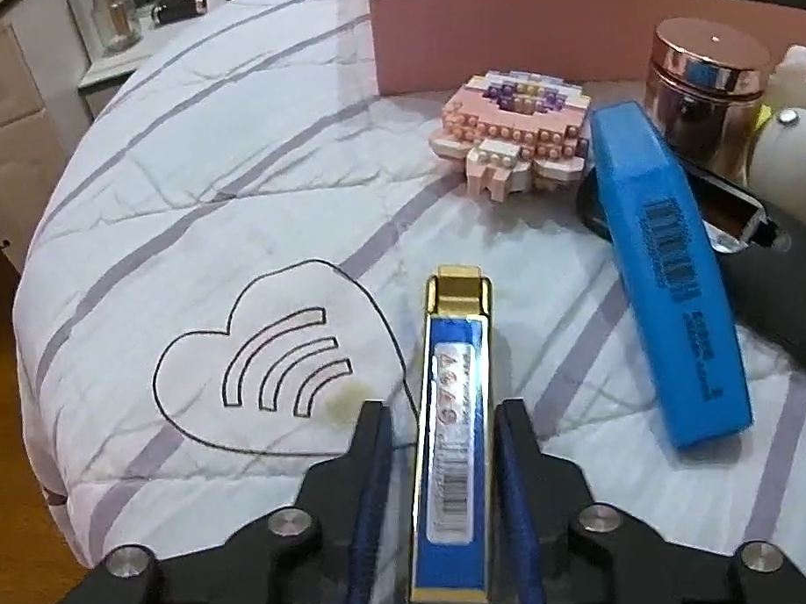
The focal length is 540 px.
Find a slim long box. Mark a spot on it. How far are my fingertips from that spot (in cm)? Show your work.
Where the fingertips would meet: at (435, 420), depth ≈ 13.1 cm
Slim long box: at (451, 520), depth ≈ 9.6 cm
Ahead = object depth − fingertip depth = 9.6 − 13.1 = -3.5 cm
Right of the fingertips ≈ 0.3 cm
Down from the fingertips ≈ 1.1 cm
Total distance = √(ahead² + right² + down²) = √((-3.5)² + 0.3² + 1.1²) = 3.7 cm
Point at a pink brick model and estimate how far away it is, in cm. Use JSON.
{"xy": [515, 131], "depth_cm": 16.3}
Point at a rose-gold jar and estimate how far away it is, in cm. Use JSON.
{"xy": [710, 72], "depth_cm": 15.1}
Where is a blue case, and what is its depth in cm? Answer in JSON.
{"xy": [666, 258], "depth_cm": 12.8}
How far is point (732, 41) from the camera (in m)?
0.160
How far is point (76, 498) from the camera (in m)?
0.110
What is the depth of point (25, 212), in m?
0.878
